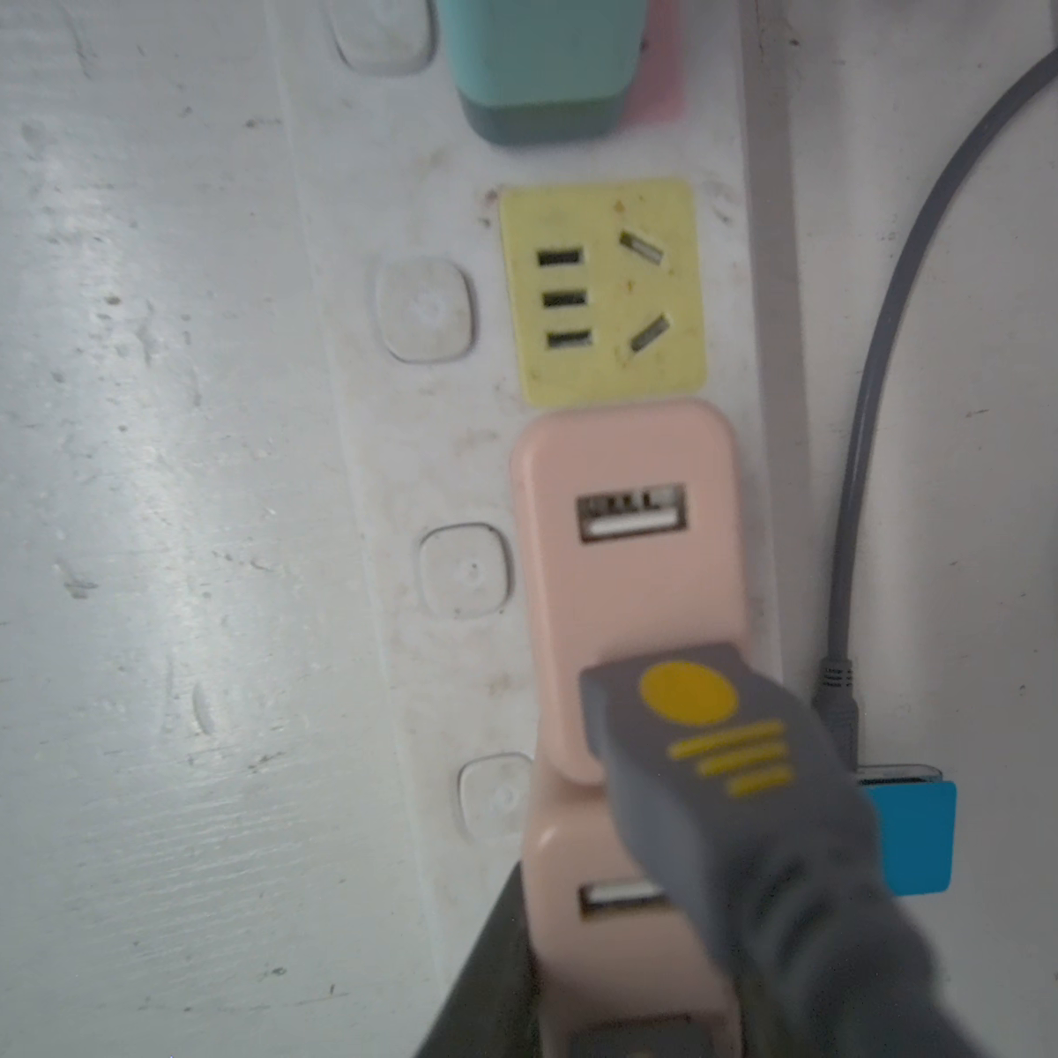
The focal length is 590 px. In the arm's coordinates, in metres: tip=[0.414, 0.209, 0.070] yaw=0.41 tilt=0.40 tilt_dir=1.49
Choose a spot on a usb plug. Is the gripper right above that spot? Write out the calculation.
Usb plug: pixel (711, 732)
Spot straight below the gripper: (629, 892)
Offset right in the image ≈ 0.001 m
Offset up in the image ≈ 0.037 m
Image right, in the arm's axes = (cos(yaw), sin(yaw)) = (cos(0.41), sin(0.41)) = (0.917, 0.399)
Image up, in the arm's axes = (-sin(yaw), cos(yaw)) = (-0.399, 0.917)
Move = offset right · image right + offset up · image up = 0.001 · (0.917, 0.399) + 0.037 · (-0.399, 0.917) = (-0.014, 0.034) m
Target = tip + move = (0.414, 0.209) + (-0.014, 0.034) = (0.400, 0.243) m
Distance to move = √((-0.014)² + 0.034²) = 0.037 m
Lined up (within 0.02 m)? 0.037 ≥ 0.02, so no
